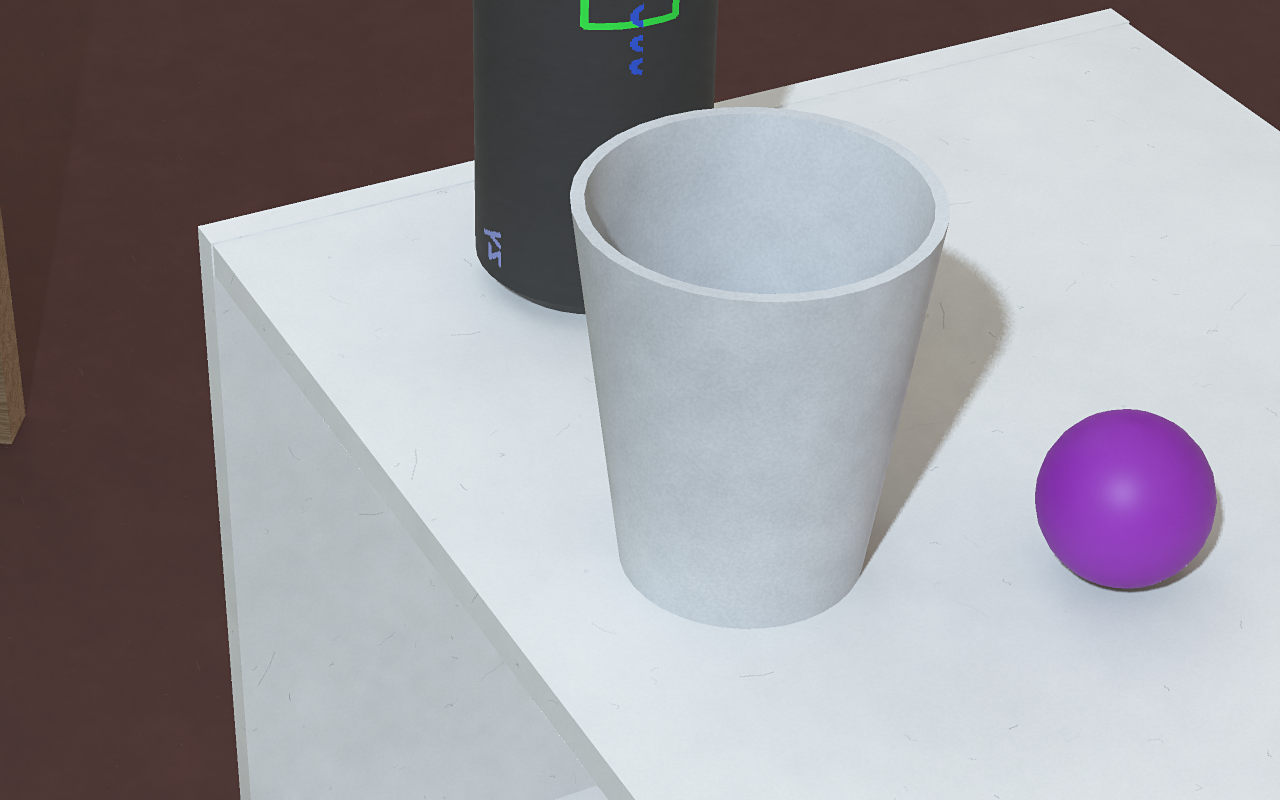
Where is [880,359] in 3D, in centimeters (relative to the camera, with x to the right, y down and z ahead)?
(4.9, -0.8, 59.4)

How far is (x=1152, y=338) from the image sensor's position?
0.733 metres

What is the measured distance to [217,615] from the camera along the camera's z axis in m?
2.840

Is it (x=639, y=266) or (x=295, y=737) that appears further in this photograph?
(x=295, y=737)

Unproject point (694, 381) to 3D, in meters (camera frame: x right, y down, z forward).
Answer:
(0.011, -0.004, 0.588)

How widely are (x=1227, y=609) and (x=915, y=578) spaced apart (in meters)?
0.069

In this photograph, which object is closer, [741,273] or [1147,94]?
[741,273]

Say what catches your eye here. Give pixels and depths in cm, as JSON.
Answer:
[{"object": "ball", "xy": [1125, 498], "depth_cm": 62.3}]

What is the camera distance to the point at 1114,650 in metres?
0.630

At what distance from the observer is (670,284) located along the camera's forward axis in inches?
22.66

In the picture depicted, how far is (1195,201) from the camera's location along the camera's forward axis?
78.9 cm

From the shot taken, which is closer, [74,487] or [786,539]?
[786,539]

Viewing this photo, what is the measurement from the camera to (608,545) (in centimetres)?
65.7

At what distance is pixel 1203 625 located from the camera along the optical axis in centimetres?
63.8

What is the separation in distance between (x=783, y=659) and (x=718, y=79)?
3180mm

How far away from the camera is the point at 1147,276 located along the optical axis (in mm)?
757

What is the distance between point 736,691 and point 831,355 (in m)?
0.080

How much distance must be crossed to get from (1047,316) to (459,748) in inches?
10.32
